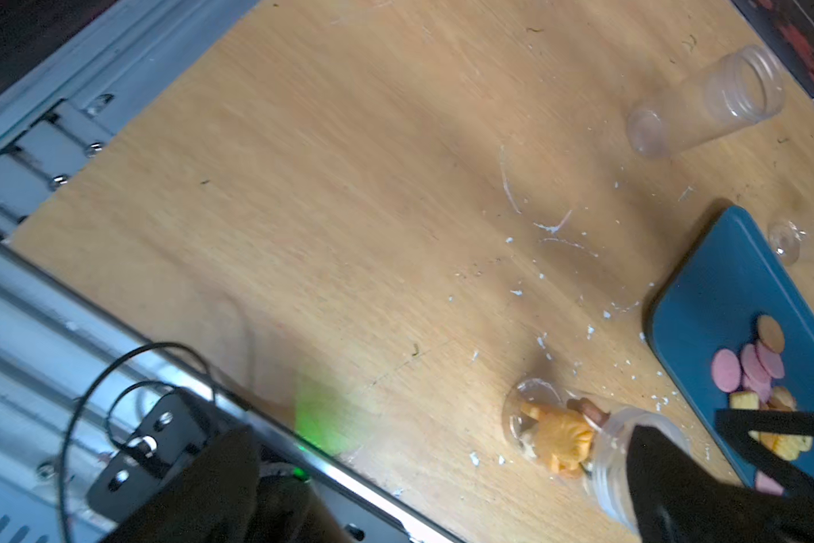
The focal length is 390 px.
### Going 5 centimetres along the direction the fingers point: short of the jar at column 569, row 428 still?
yes

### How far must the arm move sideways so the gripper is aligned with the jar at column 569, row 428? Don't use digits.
nine centimetres right

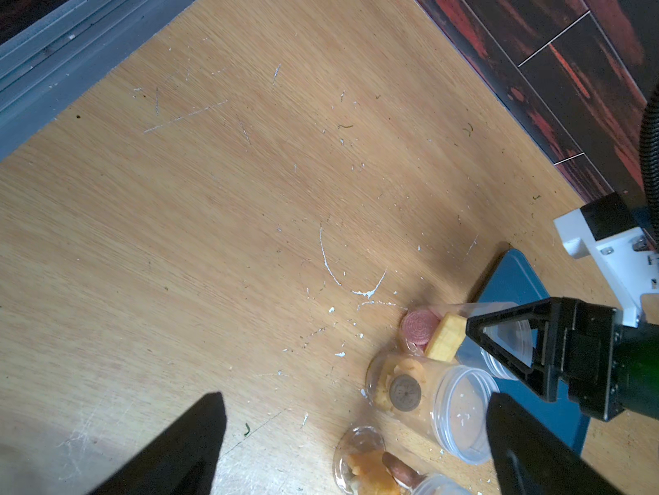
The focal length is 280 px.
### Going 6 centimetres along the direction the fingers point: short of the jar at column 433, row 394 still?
yes

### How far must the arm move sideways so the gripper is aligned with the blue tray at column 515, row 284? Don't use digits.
twenty-seven centimetres right

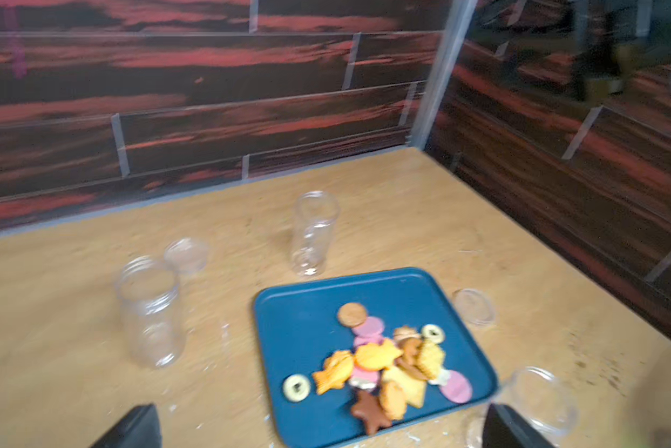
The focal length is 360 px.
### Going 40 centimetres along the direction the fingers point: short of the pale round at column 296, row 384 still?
no

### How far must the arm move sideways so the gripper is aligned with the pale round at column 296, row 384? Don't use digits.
two centimetres left

